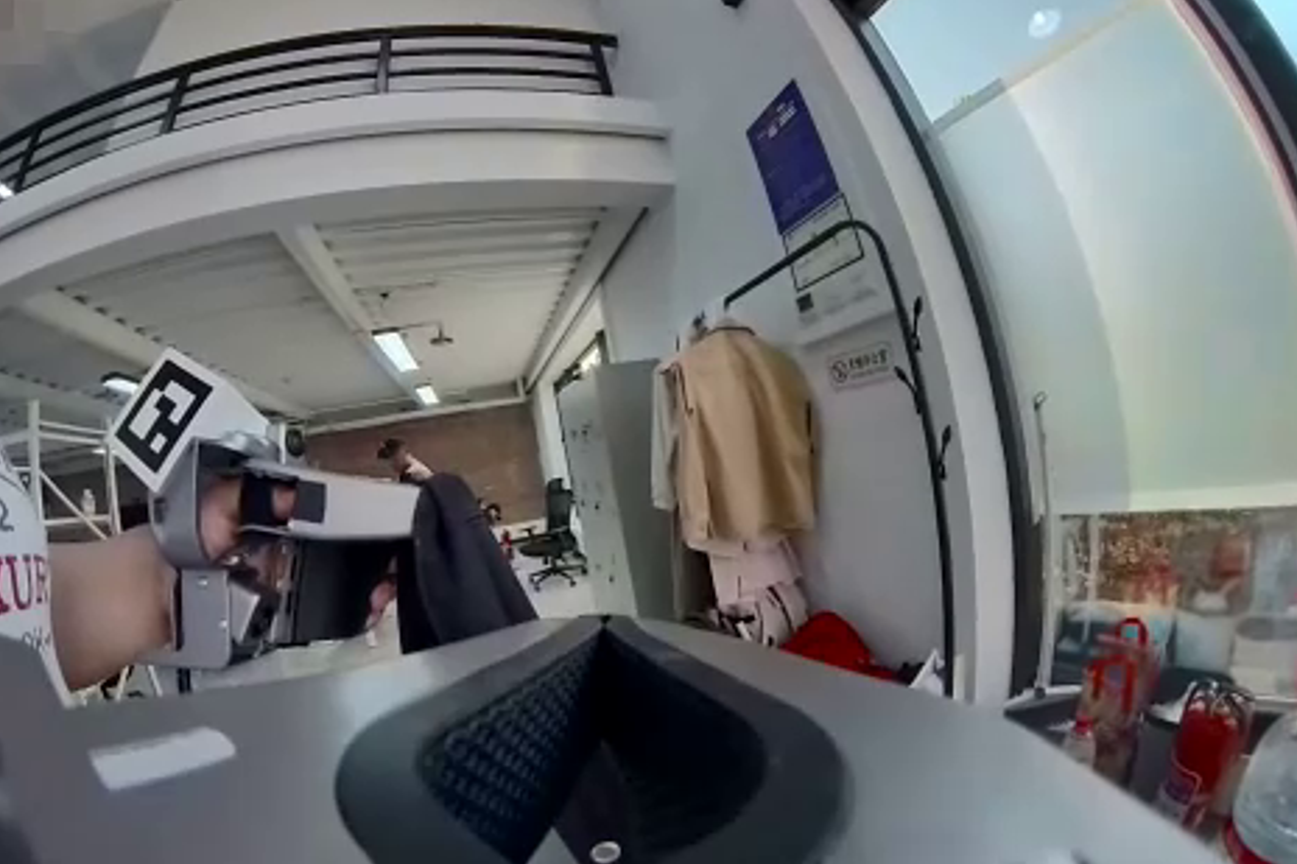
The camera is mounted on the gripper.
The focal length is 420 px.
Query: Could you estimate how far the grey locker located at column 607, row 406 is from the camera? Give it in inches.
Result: 90.5
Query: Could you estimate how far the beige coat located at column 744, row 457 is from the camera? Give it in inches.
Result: 53.4
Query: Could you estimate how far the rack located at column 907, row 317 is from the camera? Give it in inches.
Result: 32.6
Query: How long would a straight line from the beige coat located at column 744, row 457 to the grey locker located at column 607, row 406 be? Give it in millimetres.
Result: 1070
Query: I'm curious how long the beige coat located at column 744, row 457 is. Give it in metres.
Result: 0.733
